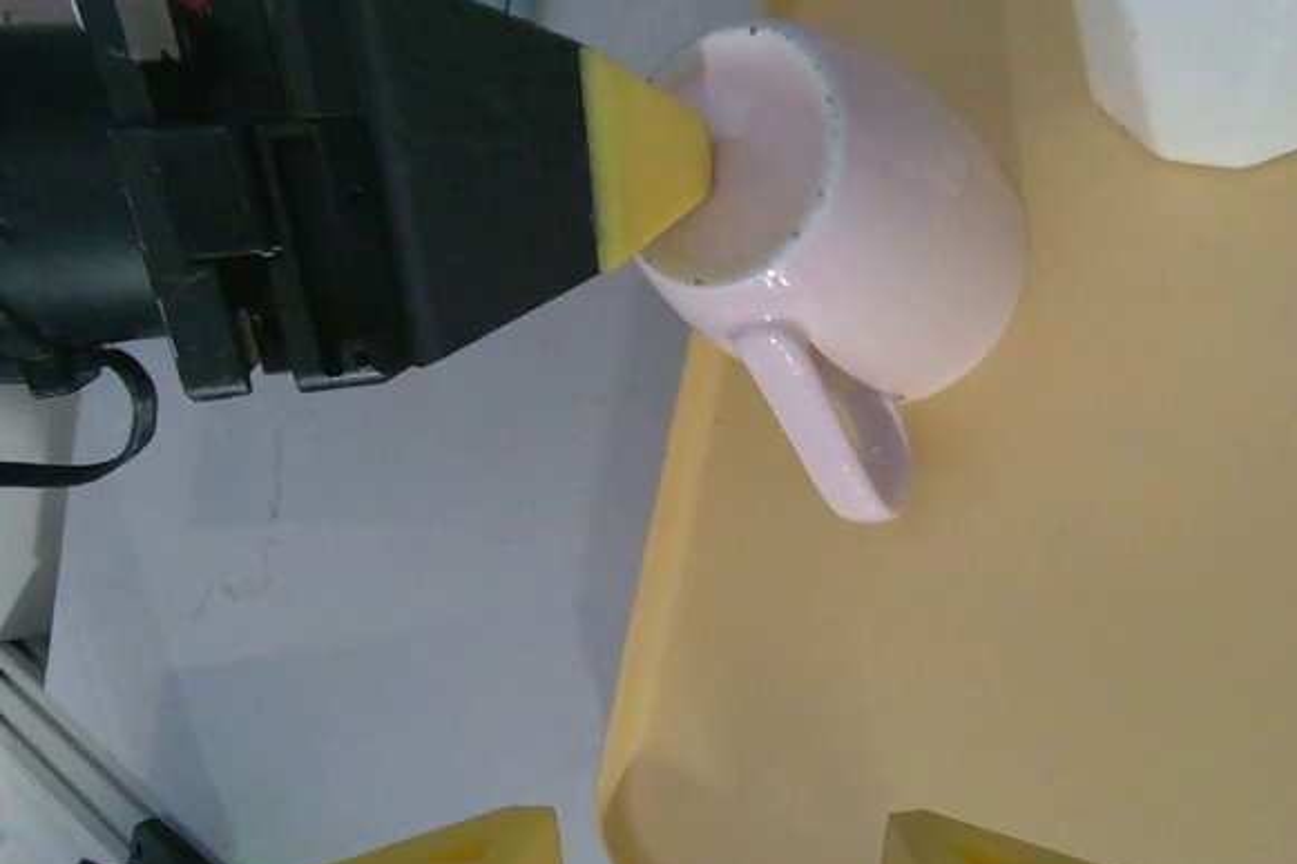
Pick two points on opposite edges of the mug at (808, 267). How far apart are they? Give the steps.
Actual size ≈ 7.6 cm
Edges: (714, 343), (974, 135)
Size in pixels = √((974 - 714)² + (343 - 135)²) = 333 px
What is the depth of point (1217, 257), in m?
0.218
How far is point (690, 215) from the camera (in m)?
0.179
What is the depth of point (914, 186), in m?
0.176
